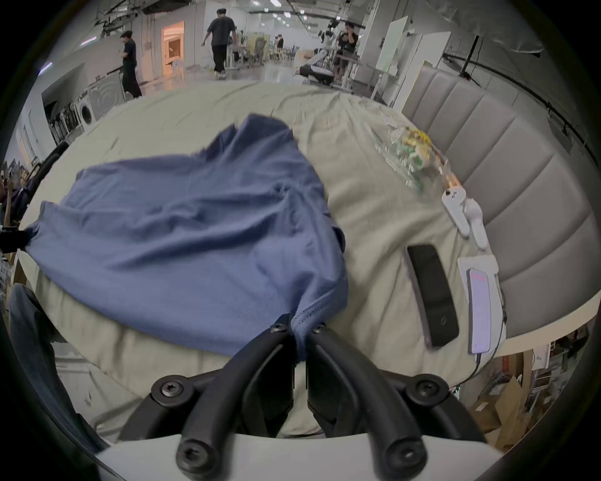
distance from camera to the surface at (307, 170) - 10.6 inches
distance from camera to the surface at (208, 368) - 5.2 inches
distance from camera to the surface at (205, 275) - 6.8 inches
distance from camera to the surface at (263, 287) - 6.8 inches
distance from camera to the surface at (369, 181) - 12.0 inches
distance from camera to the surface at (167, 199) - 8.2 inches
